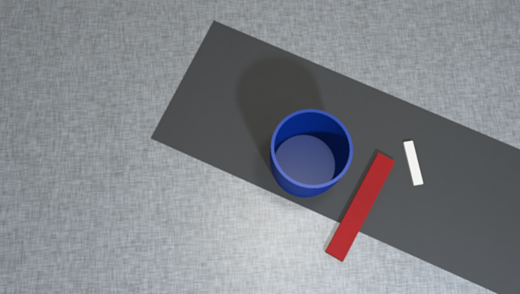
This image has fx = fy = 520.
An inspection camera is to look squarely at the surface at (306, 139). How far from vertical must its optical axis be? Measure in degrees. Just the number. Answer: 0
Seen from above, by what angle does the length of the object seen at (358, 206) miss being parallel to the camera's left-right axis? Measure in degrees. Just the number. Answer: 60
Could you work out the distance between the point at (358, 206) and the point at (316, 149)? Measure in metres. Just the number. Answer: 0.101
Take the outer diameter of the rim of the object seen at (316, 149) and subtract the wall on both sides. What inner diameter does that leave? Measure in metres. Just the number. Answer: 0.099
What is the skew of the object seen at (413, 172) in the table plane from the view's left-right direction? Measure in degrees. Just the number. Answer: 81
